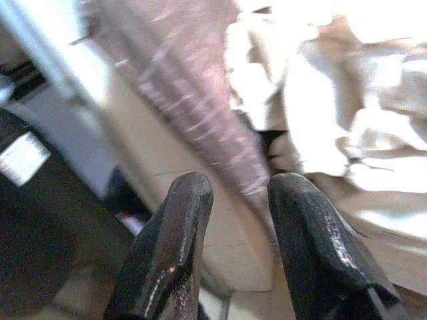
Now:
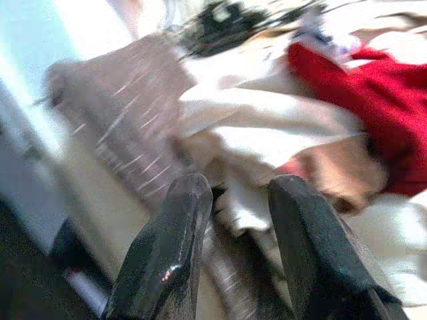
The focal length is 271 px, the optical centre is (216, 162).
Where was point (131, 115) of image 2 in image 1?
[175, 47]
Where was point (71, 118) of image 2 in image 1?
[111, 52]
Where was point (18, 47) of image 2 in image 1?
out of view
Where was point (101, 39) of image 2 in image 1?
out of view
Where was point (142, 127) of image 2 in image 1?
[187, 61]
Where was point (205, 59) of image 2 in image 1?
out of view
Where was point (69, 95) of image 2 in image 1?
[105, 23]
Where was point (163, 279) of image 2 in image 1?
on the gripper
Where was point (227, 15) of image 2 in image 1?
out of view
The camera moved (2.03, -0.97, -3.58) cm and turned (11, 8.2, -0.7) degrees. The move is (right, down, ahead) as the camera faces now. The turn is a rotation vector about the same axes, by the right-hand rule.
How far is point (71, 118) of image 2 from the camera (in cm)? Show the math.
Same point in image 1: (111, 52)
Lens distortion: small
With the camera's turn undone = (111, 52) rotated by (-11, -8.2, 0.7) degrees = (72, 102)
Parallax in y = 102 - 118 = -16 px
Pixels from centre = 102 - 162 = -60 px
Depth = (focal length × move down - pixels from centre × move ahead) / parallax = (271 × (-0.97) - (-60) × (-3.58)) / (-16) = (-262.87 - 214.8) / (-16) = -477.67 / (-16) = 29.9 cm
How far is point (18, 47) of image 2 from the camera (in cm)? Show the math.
Same point in image 1: out of view, so can't triangulate
Depth by eye ≈ 38.4 cm
